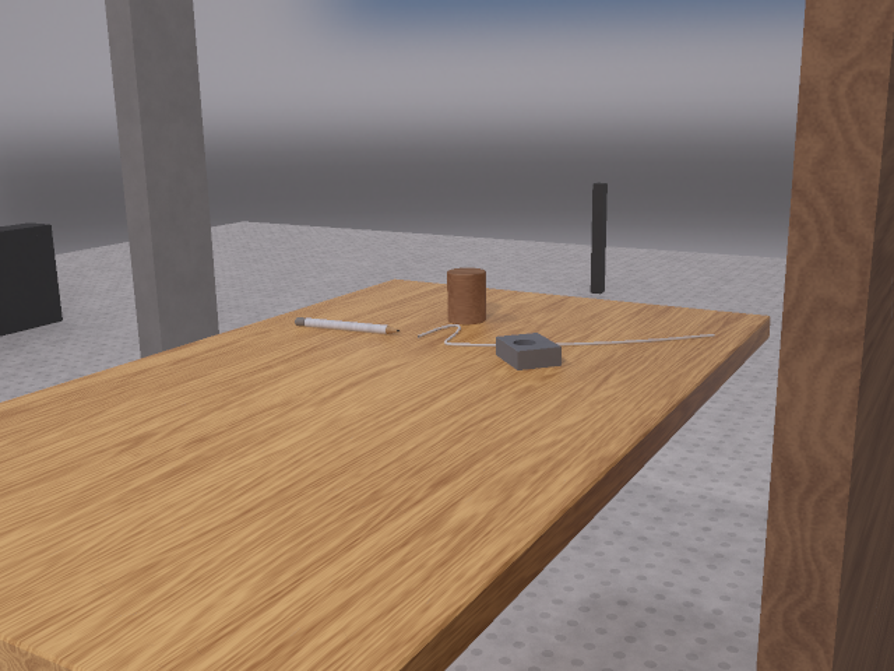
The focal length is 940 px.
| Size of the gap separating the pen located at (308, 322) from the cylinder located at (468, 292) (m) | 0.08 |
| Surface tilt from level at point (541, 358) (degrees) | 90 |
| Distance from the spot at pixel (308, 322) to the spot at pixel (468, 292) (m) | 0.20 |
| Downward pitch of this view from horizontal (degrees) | 14 |
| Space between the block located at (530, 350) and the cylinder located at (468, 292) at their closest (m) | 0.14 |
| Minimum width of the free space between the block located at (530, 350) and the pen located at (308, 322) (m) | 0.14 |
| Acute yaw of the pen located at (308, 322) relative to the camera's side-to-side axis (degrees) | 24 |
